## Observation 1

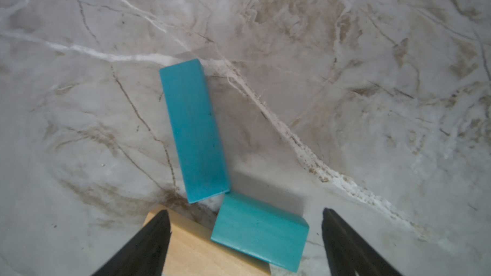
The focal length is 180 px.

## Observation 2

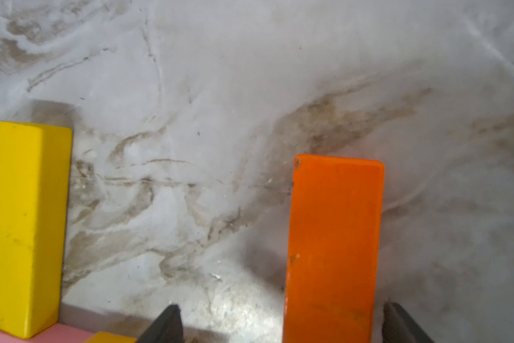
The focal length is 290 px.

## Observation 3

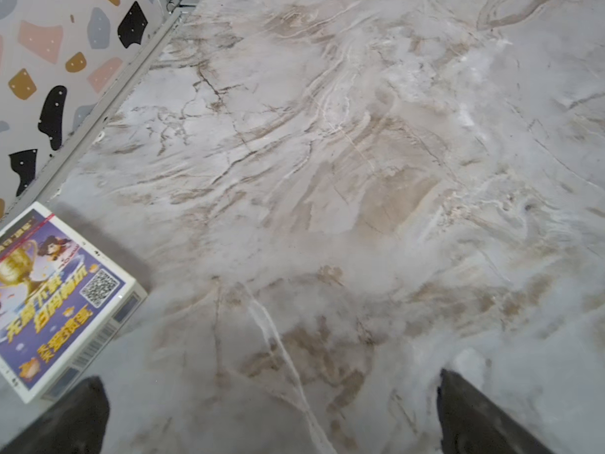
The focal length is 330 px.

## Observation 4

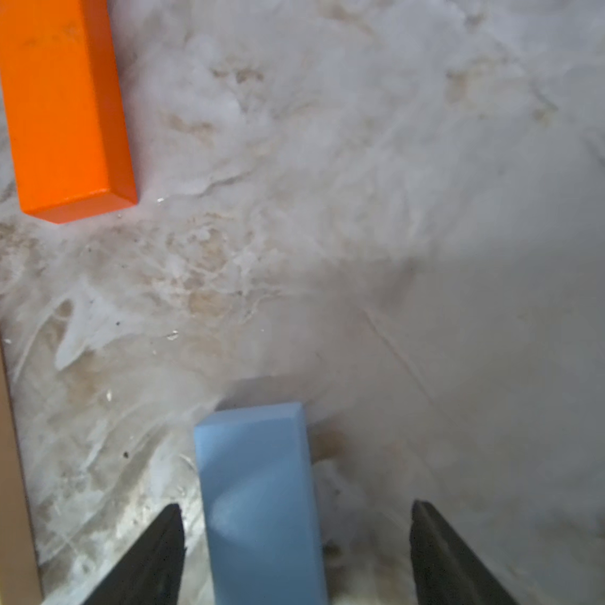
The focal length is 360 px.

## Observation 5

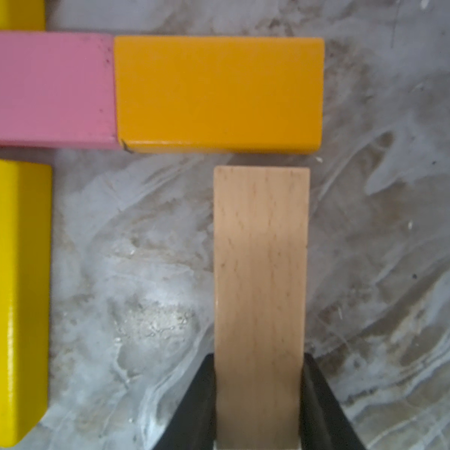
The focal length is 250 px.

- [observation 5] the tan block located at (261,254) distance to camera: 3 inches
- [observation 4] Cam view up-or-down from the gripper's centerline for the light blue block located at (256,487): Up
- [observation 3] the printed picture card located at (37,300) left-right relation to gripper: Left
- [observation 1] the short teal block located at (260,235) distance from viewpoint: 5 inches
